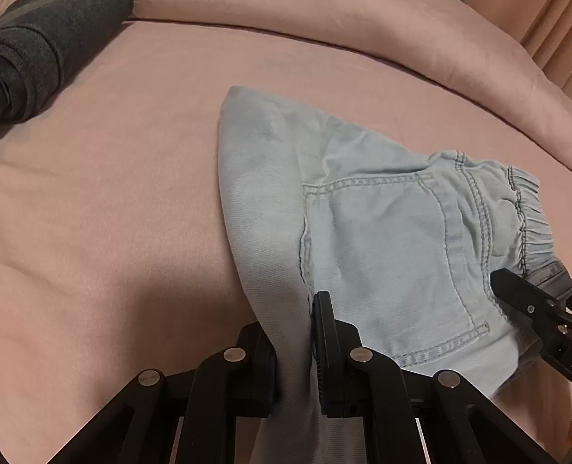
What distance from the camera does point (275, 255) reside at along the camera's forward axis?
0.113 metres

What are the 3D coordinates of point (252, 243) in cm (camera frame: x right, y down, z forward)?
(-1.4, 0.5, 11.5)

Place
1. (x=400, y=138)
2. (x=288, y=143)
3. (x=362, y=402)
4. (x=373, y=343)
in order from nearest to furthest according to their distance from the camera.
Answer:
(x=362, y=402), (x=373, y=343), (x=288, y=143), (x=400, y=138)

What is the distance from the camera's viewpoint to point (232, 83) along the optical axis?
203 mm

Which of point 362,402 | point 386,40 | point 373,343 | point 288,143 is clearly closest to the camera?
point 362,402

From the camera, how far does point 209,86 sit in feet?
0.643

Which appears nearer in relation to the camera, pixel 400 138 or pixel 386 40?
pixel 400 138

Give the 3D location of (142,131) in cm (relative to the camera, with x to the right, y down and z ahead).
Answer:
(-9.6, -6.5, 16.1)

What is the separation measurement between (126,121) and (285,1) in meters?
0.216

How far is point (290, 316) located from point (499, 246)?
0.141 m

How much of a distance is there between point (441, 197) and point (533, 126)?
1.142 feet

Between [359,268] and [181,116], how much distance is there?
0.151m

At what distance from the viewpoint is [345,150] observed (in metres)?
0.160

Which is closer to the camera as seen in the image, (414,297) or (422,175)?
(414,297)

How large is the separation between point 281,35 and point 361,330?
1.013 feet

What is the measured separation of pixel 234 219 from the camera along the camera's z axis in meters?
0.122

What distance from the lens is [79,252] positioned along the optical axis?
0.380 feet

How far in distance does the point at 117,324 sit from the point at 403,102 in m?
0.295

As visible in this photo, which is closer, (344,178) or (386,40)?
(344,178)

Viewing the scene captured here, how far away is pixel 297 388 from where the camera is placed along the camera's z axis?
0.305 feet

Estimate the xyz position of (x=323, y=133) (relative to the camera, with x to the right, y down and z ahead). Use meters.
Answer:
(0.022, -0.060, 0.161)

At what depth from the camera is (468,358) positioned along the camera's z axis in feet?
0.379

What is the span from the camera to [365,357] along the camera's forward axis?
0.074 m
